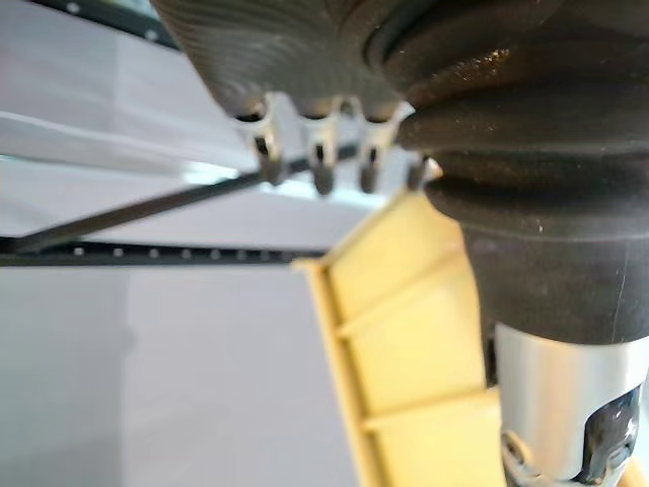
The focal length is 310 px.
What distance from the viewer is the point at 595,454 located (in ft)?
0.205

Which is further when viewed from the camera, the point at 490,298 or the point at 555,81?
the point at 490,298

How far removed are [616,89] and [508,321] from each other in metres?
0.047

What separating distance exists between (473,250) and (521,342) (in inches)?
0.95

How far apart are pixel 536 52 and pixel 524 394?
0.068m

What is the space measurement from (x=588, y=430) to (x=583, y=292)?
32mm

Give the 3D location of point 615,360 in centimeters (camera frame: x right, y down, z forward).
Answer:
(5.4, 2.0, 5.8)

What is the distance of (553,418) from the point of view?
0.067m

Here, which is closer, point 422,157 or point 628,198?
point 628,198

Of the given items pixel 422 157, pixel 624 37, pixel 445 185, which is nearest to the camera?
pixel 624 37

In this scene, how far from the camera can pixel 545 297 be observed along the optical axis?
6.0cm

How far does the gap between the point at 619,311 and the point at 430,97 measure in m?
0.052

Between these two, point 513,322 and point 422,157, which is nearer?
point 513,322

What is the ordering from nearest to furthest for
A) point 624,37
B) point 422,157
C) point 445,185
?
1. point 624,37
2. point 445,185
3. point 422,157

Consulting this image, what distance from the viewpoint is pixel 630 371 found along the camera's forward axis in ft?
0.188

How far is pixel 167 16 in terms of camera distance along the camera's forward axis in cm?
6.6

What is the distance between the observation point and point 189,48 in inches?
3.05

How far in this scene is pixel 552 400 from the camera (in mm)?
67

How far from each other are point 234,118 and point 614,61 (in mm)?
112

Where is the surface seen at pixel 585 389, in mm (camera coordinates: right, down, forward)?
(51, 27, 63)

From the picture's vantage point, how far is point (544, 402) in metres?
0.068

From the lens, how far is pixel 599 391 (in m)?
0.061

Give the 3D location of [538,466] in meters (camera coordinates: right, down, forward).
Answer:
(0.046, 0.048, 0.069)
